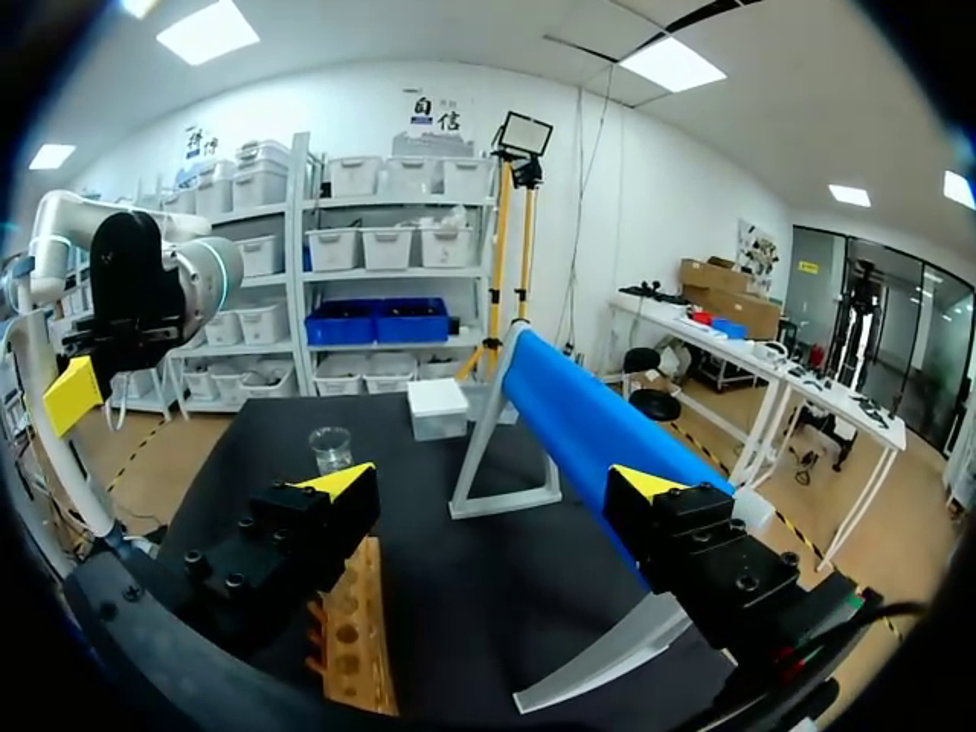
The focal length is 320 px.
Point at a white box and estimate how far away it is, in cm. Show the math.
Location: (438, 410)
Edges: (410, 412), (468, 406)
Span in pixels = sqrt((468 - 410)^2 + (412 - 406)^2) = 58 px
Physical span ≈ 10.6 cm
Depth = focal length * physical span / span in pixels = 320 * 10.6 / 58 = 58.5 cm
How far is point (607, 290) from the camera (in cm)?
273.2
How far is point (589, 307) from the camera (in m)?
2.736
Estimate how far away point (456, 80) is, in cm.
176.9
